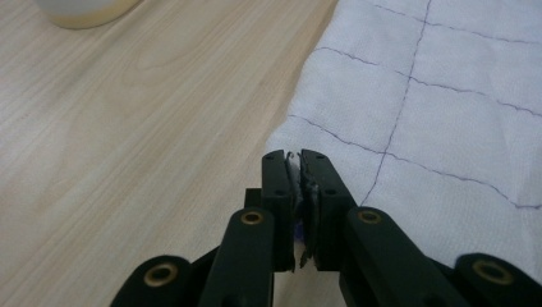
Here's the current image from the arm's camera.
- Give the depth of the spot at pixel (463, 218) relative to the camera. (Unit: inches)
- 3.7 inches
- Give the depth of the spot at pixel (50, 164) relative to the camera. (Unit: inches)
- 5.3 inches
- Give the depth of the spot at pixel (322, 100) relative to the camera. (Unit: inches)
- 5.0 inches
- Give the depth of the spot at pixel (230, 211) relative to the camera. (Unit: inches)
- 4.7 inches
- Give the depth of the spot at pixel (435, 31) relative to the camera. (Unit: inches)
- 6.3 inches
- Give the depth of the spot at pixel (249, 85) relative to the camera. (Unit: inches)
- 5.9 inches
